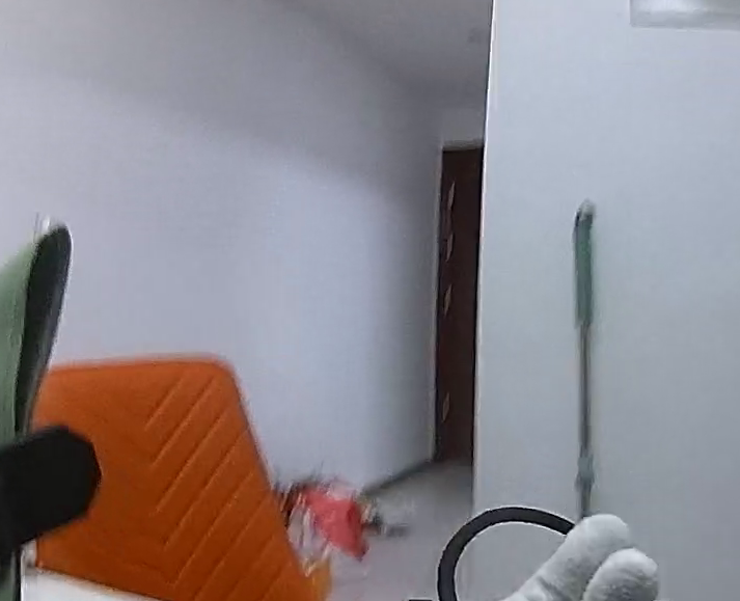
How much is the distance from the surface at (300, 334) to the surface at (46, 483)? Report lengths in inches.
114.6 in

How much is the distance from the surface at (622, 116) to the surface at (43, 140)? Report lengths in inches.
63.2 in

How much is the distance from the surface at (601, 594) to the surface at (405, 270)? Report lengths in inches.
153.4 in

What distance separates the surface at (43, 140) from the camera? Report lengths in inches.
68.7 in

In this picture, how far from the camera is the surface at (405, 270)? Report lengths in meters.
3.983 m

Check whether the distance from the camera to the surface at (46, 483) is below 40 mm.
no

